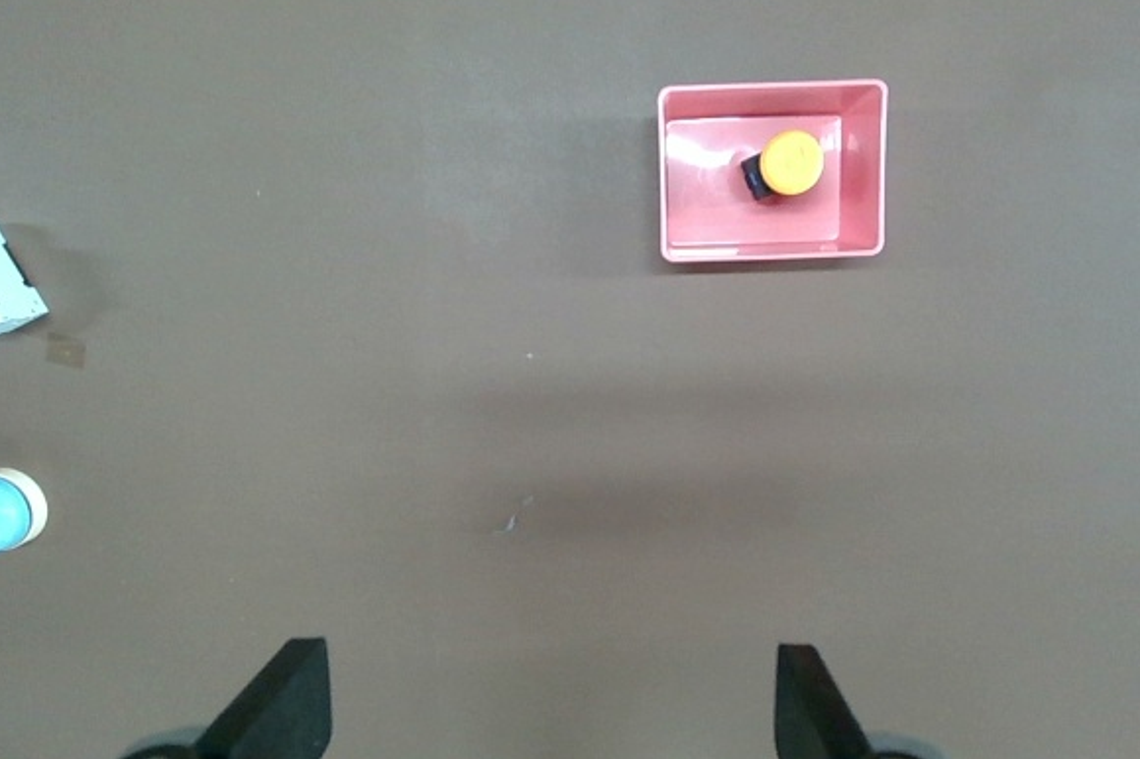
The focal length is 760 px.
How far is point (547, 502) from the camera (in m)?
0.594
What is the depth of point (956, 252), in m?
0.563
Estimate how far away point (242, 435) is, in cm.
58.5
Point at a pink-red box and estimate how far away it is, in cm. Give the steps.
Position in the image: (861, 170)
Opposite edges: (659, 175), (882, 168)
Size in pixels = sqrt((882 - 659)^2 + (175 - 168)^2) = 223 px
Actual size ≈ 15.0 cm
Distance = focal length * actual size / size in pixels = 760 * 15.0 / 223 = 51.1 cm
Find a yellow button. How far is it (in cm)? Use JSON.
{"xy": [793, 164], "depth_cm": 47.1}
